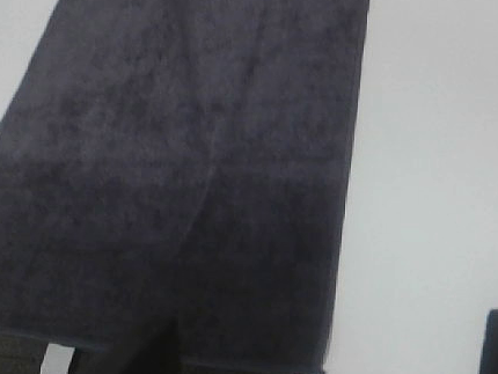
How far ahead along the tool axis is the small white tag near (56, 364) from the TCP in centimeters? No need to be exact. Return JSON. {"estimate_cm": 24}
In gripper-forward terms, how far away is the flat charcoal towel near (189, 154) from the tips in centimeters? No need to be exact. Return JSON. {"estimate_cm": 34}
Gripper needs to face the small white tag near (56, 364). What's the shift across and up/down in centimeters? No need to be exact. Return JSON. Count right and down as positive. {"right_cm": -18, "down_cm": 17}
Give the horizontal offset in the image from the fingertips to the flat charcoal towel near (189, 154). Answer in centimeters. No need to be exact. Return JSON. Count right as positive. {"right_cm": -10}
